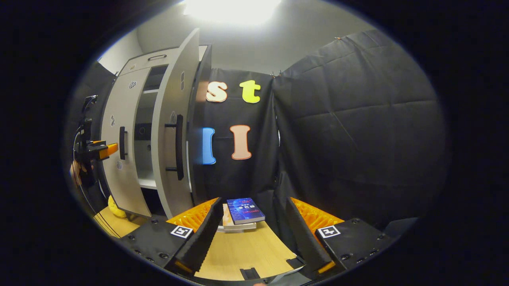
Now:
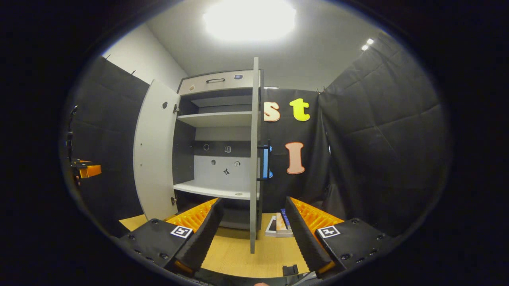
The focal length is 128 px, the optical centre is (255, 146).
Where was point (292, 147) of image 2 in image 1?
[238, 130]
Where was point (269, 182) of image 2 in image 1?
[212, 169]
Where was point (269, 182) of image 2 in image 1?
[213, 169]
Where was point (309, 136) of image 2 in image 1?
[257, 120]
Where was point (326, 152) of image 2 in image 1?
[275, 137]
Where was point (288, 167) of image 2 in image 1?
[233, 151]
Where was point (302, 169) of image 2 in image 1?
[248, 154]
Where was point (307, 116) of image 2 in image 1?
[257, 98]
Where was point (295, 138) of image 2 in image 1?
[242, 120]
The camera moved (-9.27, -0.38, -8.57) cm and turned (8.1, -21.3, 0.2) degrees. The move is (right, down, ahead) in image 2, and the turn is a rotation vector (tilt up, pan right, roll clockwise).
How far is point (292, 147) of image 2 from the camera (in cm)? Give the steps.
Match in image 1: (238, 130)
Lens distortion: small
With the camera's turn undone = (238, 130) rotated by (-8.1, 21.3, -0.2) degrees = (286, 148)
Parallax in x = 286 - 292 = -6 px, too small to triangulate
Estimated depth ≈ 113.5 cm
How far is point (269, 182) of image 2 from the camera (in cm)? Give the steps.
Match in image 1: (213, 169)
Lens distortion: too large to triangulate
Estimated depth ≈ 109.5 cm
